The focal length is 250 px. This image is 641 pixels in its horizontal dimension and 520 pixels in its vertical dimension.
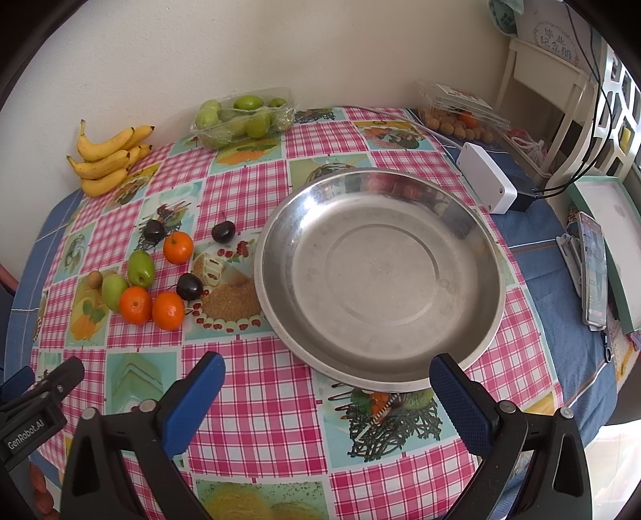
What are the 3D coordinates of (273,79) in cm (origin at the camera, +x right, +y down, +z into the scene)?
(-10.3, -40.2, 35.7)

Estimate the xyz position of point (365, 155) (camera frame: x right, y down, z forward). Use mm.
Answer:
(60, -185, 325)

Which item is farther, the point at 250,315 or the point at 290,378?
the point at 250,315

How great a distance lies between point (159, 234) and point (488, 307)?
14.87 inches

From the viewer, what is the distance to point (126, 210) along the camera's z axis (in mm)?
303

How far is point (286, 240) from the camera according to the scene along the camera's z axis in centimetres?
24.0

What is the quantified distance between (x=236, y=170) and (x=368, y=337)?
295mm

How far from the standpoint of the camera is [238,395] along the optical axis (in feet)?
0.600

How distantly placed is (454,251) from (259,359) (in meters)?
0.226

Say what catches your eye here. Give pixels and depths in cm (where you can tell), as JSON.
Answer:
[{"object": "white box", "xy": [487, 182], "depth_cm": 26.3}, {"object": "phone", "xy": [593, 268]}, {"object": "empty steel plate", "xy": [381, 276], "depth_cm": 23.3}]

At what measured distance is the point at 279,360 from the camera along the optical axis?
198 millimetres

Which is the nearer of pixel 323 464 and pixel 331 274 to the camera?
pixel 323 464

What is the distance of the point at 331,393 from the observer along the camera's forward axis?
0.183m

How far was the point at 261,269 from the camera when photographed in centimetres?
20.3

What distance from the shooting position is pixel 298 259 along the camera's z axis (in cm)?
24.4

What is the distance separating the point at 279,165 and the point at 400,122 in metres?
0.265

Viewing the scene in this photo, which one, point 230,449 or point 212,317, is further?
point 212,317

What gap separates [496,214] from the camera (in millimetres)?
273
